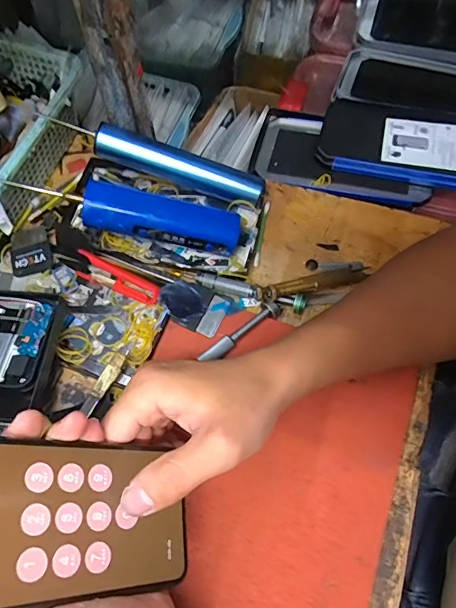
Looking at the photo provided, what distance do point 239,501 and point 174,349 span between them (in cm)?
13.0

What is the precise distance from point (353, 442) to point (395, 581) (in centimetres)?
9.2

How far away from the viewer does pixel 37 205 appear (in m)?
0.437

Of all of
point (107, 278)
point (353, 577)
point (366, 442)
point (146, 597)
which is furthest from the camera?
point (107, 278)

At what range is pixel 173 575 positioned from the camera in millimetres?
247

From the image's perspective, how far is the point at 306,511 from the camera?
31.7 centimetres

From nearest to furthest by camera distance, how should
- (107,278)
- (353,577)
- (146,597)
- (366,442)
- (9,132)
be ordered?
(146,597) → (353,577) → (366,442) → (107,278) → (9,132)

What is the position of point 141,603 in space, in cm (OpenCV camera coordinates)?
(-4.4, 15.1, 22.2)

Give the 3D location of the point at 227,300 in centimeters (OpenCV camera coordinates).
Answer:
(-0.1, -0.1, 39.2)

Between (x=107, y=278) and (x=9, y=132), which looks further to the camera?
(x=9, y=132)

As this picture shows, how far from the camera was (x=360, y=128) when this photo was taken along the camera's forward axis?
1.656 ft

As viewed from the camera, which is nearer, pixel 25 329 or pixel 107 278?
pixel 25 329

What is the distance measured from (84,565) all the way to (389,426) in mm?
234

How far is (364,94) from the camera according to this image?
1.675 feet

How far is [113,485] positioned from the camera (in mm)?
244

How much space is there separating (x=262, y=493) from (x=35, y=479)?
0.166 m

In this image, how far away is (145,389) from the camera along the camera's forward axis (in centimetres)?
26.2

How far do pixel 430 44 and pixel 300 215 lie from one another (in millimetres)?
280

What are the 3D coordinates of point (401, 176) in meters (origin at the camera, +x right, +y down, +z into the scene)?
(0.166, -0.121, 0.446)

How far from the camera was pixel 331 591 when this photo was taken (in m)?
0.295

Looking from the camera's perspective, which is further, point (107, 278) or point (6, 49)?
point (6, 49)

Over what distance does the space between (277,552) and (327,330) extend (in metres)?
0.156

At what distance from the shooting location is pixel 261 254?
0.418m
